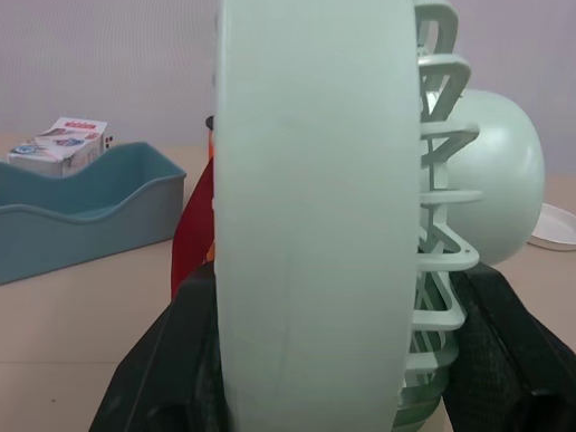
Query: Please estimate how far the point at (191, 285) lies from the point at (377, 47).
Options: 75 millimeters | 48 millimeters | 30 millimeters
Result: 48 millimeters
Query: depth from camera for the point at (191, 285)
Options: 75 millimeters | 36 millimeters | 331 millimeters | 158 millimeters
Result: 75 millimeters
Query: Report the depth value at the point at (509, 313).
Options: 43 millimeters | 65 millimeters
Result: 65 millimeters
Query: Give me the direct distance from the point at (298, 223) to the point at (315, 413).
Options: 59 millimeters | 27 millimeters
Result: 27 millimeters
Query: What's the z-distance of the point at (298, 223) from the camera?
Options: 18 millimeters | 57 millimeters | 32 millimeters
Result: 57 millimeters
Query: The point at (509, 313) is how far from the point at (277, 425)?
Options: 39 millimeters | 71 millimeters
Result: 39 millimeters
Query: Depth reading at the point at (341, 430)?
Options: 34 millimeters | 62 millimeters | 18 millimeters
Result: 62 millimeters
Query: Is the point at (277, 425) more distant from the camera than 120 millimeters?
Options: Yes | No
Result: No
